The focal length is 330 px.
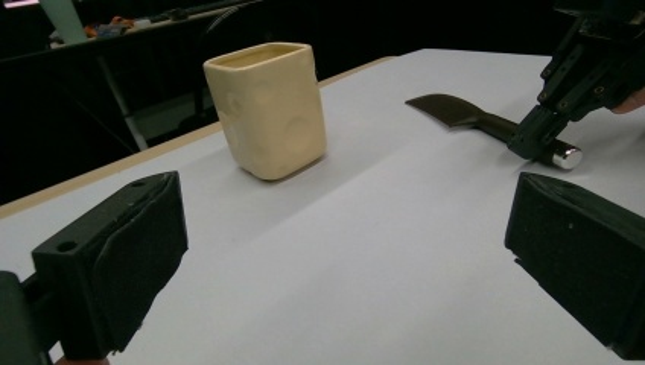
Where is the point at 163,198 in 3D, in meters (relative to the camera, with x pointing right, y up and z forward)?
(-0.037, -0.004, 0.076)

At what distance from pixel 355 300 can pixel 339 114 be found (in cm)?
29.5

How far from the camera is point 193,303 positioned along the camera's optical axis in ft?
0.678

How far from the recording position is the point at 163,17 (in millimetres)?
1080

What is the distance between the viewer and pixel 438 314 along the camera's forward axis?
6.98 inches

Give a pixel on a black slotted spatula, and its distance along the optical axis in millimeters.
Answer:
(457,114), 374 millimeters

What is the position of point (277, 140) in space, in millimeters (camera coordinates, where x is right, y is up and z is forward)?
(-38, 36, 292)

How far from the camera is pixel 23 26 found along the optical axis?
3.746 feet

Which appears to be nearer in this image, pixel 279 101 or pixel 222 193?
pixel 279 101

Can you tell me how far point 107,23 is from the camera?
4.113 feet

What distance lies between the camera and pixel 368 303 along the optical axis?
0.621 ft

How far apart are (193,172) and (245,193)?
0.289ft

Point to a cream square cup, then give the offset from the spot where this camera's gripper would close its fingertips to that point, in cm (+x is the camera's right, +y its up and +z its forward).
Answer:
(265, 107), offset (-5.7, 6.9, 16.1)

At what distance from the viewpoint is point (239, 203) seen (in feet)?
0.971

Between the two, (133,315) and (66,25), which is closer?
(133,315)

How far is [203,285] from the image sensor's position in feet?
0.717

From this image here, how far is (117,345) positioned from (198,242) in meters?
0.204

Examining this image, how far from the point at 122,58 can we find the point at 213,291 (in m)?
1.560

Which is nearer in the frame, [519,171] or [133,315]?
[133,315]
